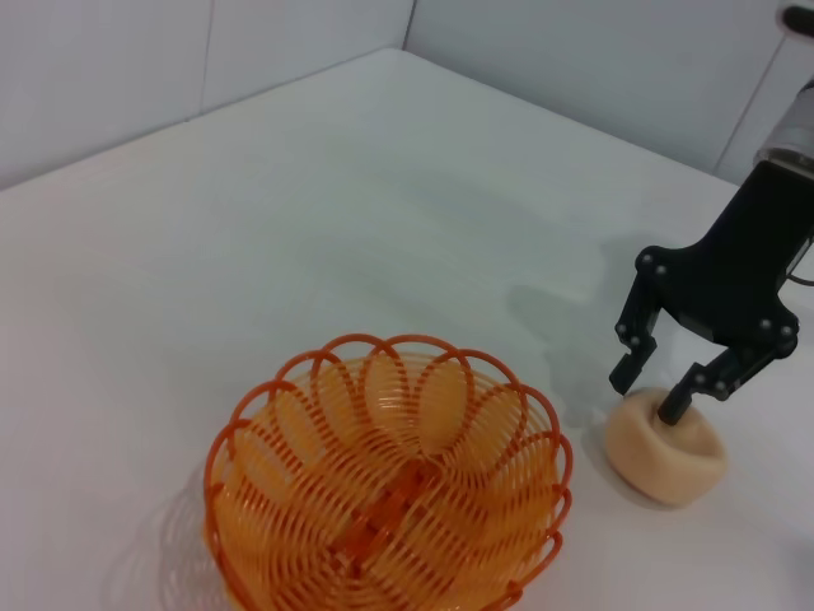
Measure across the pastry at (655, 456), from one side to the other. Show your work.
Real span ~ 5.6 cm
Edge pixels: (631, 485), (697, 409)
Span in pixels = sqrt((697 - 631)**2 + (485 - 409)**2) = 101 px
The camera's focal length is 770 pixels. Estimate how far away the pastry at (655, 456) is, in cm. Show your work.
Depth = focal length * real span / span in pixels = 770 * 5.6 / 101 = 42.7 cm
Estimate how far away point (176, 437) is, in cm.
35.4
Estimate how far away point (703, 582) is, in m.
0.371
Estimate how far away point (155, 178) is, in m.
0.530
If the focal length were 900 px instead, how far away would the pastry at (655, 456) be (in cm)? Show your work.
Depth = focal length * real span / span in pixels = 900 * 5.6 / 101 = 49.9 cm
